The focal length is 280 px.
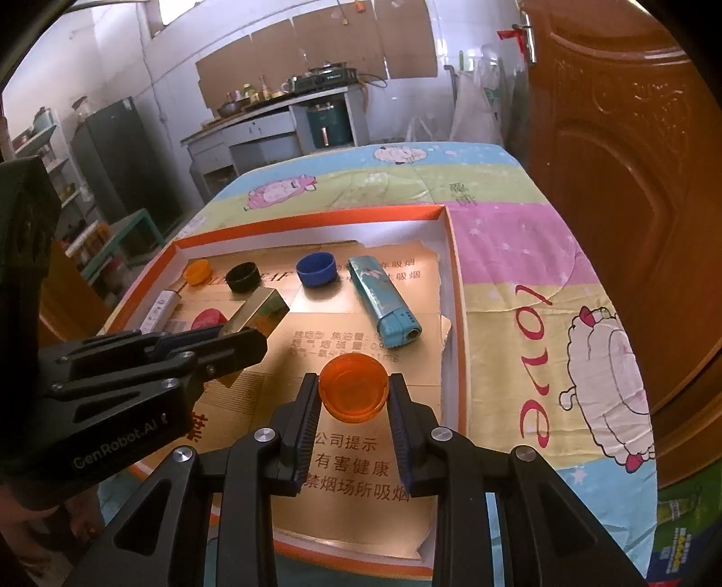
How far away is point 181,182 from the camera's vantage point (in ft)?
7.119

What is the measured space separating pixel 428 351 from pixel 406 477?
0.288 feet

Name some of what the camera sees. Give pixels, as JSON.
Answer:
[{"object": "tray", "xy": [450, 253]}]

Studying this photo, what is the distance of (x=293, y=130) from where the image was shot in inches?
52.72

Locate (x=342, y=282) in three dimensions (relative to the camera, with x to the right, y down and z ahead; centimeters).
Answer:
(-1.0, -1.9, 20.2)

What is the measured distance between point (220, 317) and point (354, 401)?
0.126m

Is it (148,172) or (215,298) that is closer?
(215,298)

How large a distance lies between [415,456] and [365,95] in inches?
77.99

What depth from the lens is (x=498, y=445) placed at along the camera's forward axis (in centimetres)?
11.2

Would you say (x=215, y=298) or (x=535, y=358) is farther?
(x=215, y=298)

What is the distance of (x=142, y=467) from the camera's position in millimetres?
114

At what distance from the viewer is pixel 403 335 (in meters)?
0.147

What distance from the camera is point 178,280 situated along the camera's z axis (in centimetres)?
26.8

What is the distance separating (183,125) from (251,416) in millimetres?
2760

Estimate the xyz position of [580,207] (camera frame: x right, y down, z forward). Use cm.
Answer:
(52.7, -23.7, 46.2)

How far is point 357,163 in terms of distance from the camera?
15.52 inches

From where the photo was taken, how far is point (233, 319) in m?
0.149

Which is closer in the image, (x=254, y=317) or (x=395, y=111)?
(x=254, y=317)
